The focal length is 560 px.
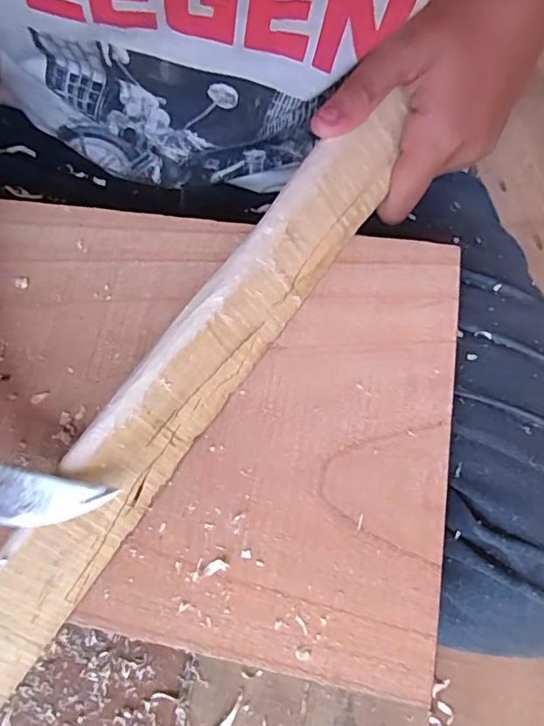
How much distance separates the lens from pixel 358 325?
273 millimetres

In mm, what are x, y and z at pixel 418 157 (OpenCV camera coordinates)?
(71, -100, 291)

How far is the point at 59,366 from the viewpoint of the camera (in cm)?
26.6

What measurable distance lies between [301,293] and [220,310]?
0.047 metres

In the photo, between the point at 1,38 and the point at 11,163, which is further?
the point at 11,163

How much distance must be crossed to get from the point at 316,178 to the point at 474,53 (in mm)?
90

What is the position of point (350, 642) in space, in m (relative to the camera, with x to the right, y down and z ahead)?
(0.030, 0.110, 0.213)

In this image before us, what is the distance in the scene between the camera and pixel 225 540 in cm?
23.0

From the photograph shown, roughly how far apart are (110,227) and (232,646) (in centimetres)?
21.4

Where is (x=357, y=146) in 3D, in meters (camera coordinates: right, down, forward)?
(0.040, -0.104, 0.284)

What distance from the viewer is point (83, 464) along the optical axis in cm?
21.3

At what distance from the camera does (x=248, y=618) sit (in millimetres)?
217

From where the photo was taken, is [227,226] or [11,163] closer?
[227,226]

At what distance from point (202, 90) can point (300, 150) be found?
6.5 centimetres

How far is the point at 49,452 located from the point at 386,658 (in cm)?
16.7

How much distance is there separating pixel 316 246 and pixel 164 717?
0.362 meters

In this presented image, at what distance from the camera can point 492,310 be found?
1.013 ft

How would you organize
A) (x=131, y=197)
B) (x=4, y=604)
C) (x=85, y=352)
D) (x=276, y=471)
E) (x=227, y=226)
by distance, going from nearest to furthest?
(x=4, y=604) < (x=276, y=471) < (x=85, y=352) < (x=227, y=226) < (x=131, y=197)

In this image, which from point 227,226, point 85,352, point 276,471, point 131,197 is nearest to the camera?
point 276,471

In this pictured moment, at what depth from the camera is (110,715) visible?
1.304 ft

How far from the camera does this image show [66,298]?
0.922ft

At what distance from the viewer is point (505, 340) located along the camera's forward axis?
0.969 ft

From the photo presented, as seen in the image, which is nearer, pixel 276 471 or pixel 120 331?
pixel 276 471
